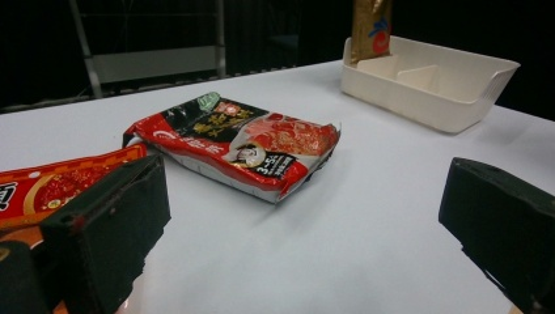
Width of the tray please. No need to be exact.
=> roughly 0.23 m
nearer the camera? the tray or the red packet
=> the red packet
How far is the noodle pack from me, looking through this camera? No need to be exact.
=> roughly 0.27 m
